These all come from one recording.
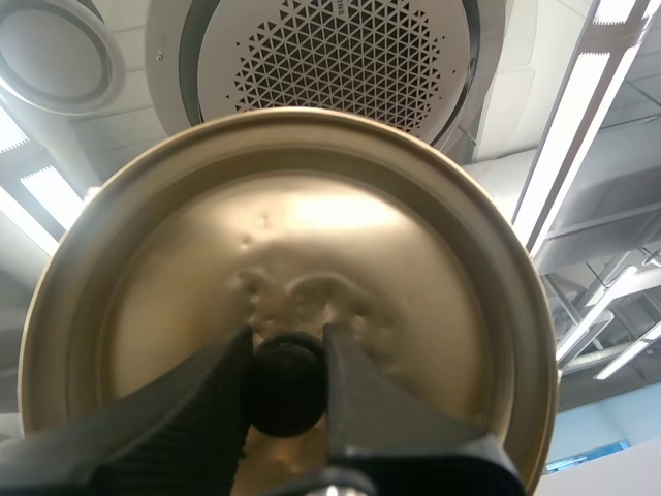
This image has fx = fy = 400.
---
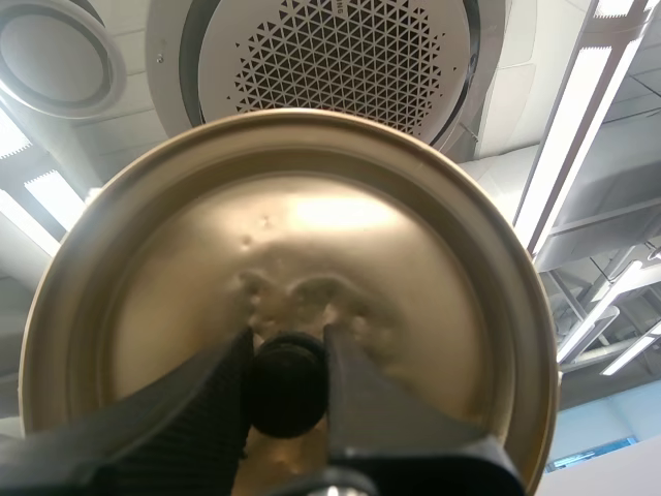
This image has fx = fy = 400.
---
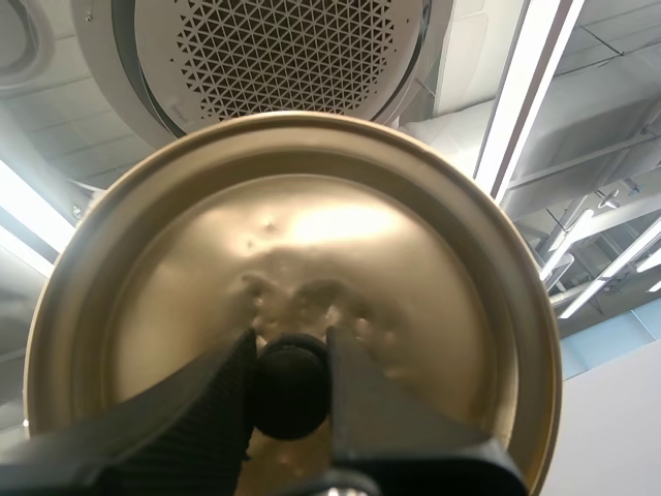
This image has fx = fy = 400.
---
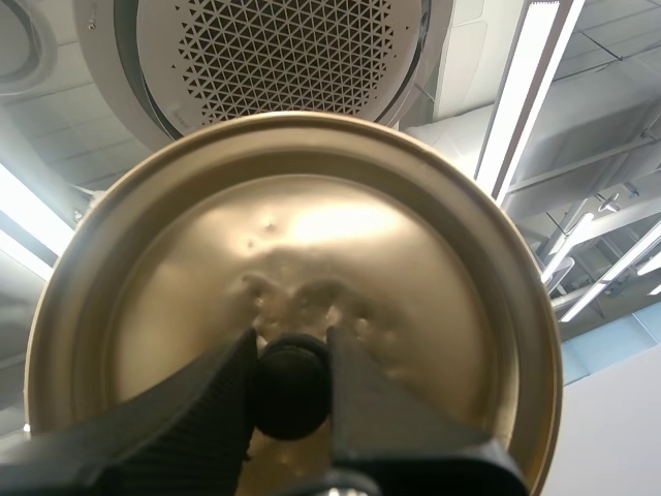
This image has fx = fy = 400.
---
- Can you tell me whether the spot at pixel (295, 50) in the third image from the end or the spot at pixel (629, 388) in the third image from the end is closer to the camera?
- the spot at pixel (295, 50) in the third image from the end
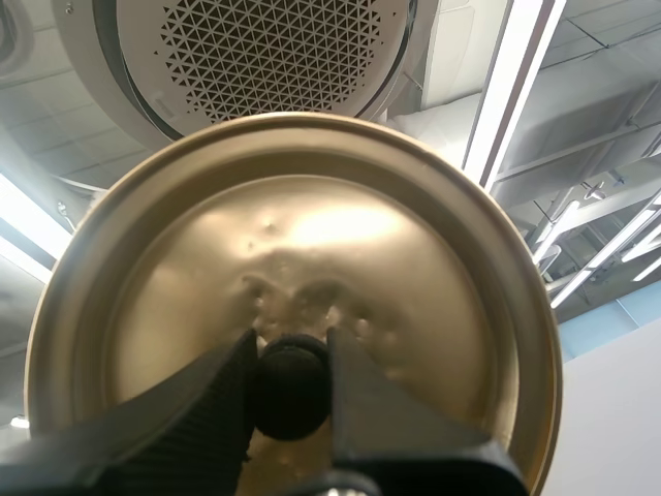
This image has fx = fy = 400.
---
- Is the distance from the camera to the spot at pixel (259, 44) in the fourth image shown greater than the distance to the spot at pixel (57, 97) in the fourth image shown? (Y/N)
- N
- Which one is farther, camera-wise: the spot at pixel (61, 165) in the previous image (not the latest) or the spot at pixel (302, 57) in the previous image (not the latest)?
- the spot at pixel (61, 165) in the previous image (not the latest)
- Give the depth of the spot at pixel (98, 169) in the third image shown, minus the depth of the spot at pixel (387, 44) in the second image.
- 1.38 metres
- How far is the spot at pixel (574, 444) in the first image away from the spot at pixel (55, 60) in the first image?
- 6.56 metres
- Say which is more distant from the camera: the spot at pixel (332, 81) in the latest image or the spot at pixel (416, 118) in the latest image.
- the spot at pixel (416, 118) in the latest image
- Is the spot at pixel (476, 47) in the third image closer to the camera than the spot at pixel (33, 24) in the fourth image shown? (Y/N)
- N
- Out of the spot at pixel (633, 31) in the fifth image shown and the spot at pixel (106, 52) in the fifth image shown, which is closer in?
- the spot at pixel (106, 52) in the fifth image shown
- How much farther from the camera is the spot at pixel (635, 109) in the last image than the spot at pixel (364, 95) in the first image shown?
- 1.59 metres
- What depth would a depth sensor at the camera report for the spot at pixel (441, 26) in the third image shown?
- 1.31 metres
